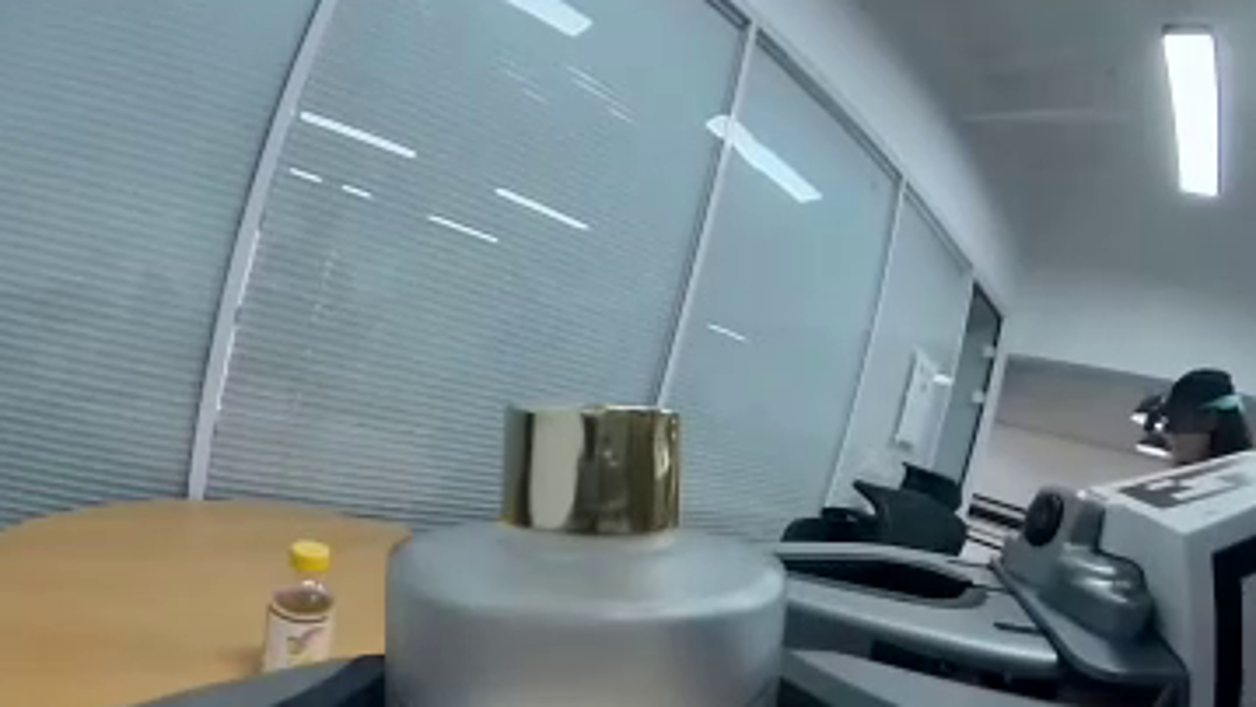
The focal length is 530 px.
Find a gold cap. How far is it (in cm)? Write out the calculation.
Location: (575, 467)
Edges: (505, 470), (676, 470)
Apparent size = 676 - 505 = 171 px
Real size ≈ 2.5 cm
Distance = focal length · real size / apparent size = 530 · 2.5 / 171 = 7.7 cm
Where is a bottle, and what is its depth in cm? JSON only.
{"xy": [586, 659], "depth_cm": 5.9}
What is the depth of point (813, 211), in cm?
174.8
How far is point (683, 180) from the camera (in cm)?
141.2
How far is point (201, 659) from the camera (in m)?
0.486
